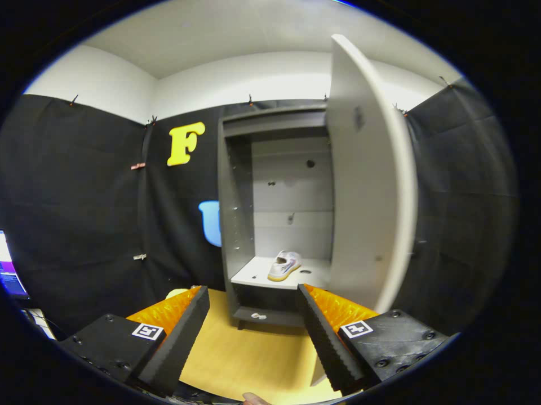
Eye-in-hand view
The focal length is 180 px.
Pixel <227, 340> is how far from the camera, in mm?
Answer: 520mm.
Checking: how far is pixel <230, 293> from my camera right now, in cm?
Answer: 58.8cm.
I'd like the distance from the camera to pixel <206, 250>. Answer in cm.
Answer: 97.6cm.
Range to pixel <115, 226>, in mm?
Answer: 757mm.
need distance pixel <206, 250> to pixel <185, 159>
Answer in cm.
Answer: 61.6cm.
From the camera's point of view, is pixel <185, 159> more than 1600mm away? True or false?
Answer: False.
